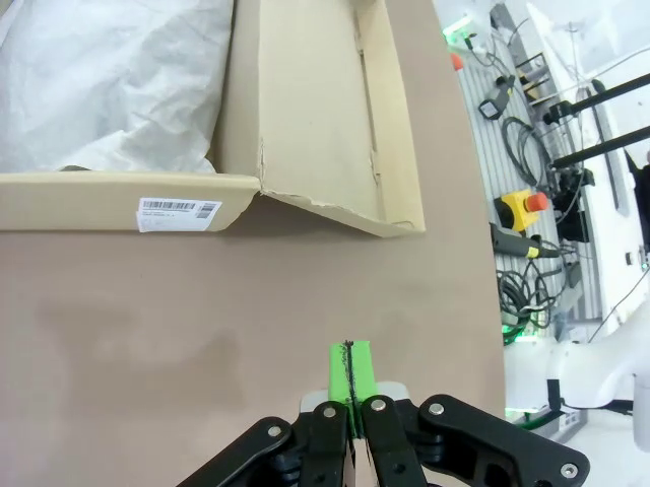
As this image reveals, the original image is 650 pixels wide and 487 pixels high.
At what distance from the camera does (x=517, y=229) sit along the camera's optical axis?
0.695 m

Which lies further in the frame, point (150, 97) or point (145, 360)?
point (145, 360)

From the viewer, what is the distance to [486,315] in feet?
1.517

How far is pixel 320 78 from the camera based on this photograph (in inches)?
11.41

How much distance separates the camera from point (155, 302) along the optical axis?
0.266 m

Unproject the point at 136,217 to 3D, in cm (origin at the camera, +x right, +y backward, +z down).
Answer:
(-12.8, -21.6, -3.0)

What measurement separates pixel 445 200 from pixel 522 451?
409mm

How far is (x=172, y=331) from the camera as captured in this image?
26.9cm

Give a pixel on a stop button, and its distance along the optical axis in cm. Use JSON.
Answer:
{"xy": [523, 203], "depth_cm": 68.5}

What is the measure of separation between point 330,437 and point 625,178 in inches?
57.02

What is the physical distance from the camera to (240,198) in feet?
0.679

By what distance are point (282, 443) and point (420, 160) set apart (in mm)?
411

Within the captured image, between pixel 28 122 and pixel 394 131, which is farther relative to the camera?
pixel 394 131

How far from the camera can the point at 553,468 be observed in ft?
0.216

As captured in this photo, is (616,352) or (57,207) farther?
(616,352)

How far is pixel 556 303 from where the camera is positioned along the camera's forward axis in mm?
754

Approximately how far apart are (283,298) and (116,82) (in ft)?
0.727

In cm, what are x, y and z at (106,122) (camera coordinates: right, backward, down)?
(-14.3, -19.0, -8.9)
